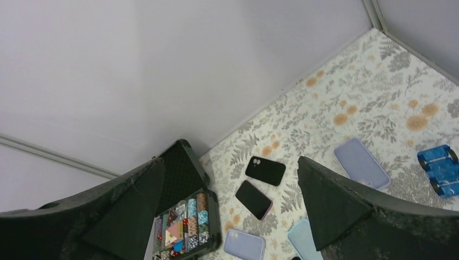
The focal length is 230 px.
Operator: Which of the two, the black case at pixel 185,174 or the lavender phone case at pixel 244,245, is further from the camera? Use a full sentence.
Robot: Measured from the camera, the farther of the black case at pixel 185,174 and the lavender phone case at pixel 244,245 is the black case.
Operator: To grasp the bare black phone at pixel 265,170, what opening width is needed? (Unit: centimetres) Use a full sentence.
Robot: Edge to edge, the bare black phone at pixel 265,170 spans 7.6 cm.
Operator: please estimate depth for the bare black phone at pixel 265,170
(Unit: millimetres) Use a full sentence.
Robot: The z-distance from the camera to the bare black phone at pixel 265,170 is 785 mm.
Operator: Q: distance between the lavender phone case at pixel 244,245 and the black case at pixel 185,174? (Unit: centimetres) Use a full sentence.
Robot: The real-world distance between the lavender phone case at pixel 244,245 and the black case at pixel 185,174 is approximately 35.8 cm.
